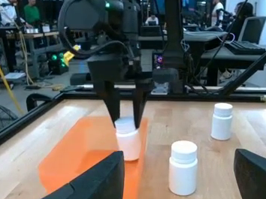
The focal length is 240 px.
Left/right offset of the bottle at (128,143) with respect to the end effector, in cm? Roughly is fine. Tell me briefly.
Probably 6 cm left.
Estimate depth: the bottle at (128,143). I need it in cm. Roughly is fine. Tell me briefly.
That's 40 cm.
